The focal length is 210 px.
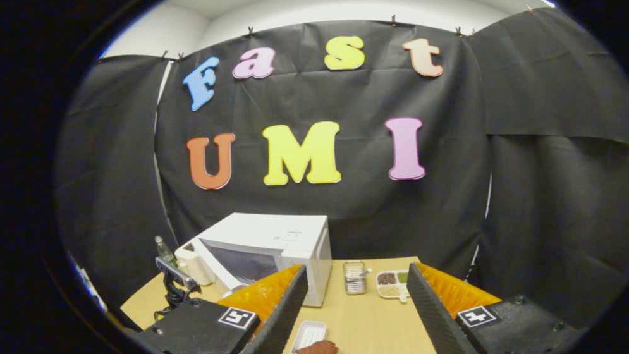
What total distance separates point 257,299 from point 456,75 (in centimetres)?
111.2

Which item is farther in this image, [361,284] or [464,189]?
[464,189]

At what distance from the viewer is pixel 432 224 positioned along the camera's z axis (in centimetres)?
81.5

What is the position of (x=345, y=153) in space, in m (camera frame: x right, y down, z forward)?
(0.137, -0.121, 0.895)

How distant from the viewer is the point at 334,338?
0.37 meters

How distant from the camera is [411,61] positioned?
0.75 m

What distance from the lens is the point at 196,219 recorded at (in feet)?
3.44

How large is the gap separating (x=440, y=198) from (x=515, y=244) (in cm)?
45.4

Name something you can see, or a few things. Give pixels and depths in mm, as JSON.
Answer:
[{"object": "microwave", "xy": [272, 234], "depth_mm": 607}]

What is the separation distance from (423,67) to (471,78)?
25.7cm

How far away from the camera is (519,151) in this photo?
478 millimetres

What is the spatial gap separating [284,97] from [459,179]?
941 mm

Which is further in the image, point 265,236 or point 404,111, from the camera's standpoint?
point 404,111

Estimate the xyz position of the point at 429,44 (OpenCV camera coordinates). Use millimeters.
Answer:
(538, -801, 701)

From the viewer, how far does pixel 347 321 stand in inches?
17.37

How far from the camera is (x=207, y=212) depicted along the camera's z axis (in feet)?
3.38

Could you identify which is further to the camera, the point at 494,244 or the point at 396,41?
the point at 396,41

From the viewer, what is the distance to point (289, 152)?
938mm
